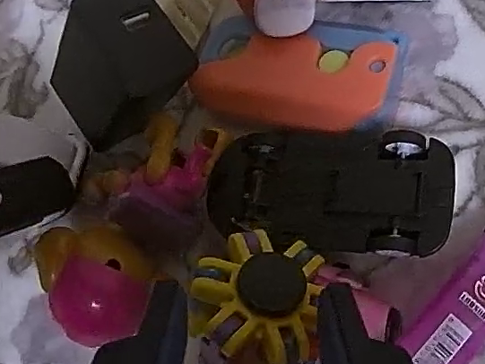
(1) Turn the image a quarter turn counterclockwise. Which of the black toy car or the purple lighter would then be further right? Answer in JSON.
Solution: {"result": "the purple lighter"}
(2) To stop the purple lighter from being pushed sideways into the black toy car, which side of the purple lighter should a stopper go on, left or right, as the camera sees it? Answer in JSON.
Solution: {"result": "left"}
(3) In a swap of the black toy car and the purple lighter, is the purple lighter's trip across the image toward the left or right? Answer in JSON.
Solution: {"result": "left"}
